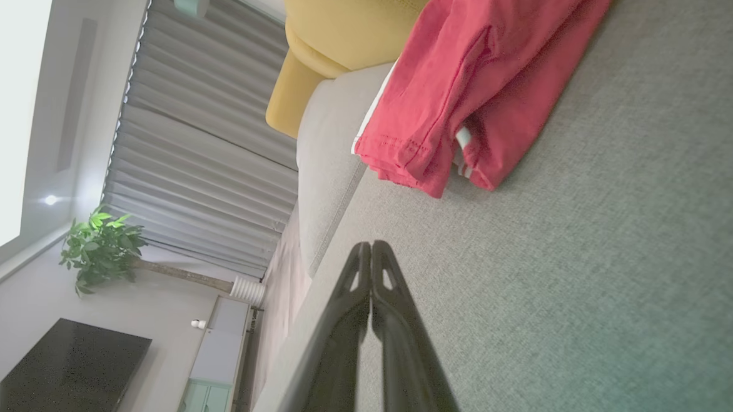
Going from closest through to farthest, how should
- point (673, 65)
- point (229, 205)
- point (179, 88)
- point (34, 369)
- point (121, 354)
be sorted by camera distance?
point (673, 65) < point (34, 369) < point (121, 354) < point (179, 88) < point (229, 205)

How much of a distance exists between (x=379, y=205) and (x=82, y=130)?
4008 mm

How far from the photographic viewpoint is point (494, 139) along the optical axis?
7.06 inches

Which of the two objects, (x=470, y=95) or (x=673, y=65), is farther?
(x=470, y=95)

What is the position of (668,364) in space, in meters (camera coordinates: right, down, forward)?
(0.105, 0.055, 0.098)

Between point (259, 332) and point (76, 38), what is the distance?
9.939 feet

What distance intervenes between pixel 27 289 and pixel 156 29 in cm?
274.0

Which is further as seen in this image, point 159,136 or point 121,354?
point 159,136

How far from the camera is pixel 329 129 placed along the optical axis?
3.509ft

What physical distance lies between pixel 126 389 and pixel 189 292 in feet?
4.39

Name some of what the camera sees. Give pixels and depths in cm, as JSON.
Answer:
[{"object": "garment", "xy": [475, 76], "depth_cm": 17.8}, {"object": "plant", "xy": [99, 246], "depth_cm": 299.3}]

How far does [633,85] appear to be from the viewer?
0.470 ft

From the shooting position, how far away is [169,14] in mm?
3161

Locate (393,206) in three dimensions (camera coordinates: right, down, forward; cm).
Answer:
(2.7, 0.0, 31.0)

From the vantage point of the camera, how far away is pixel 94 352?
2.30m

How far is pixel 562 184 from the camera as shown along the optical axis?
6.13 inches

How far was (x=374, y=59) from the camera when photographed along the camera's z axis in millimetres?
919

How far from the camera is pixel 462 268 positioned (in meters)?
0.19
